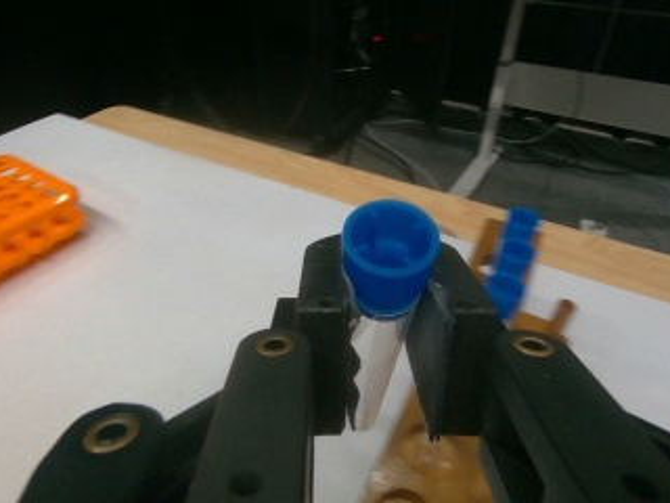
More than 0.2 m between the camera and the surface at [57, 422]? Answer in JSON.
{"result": true}
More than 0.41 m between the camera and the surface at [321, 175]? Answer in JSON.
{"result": true}
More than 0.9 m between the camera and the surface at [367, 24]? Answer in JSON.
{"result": true}
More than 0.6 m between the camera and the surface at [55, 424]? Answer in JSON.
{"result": false}
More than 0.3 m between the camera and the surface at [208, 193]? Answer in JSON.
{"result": true}
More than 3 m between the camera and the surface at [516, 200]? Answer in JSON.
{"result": false}
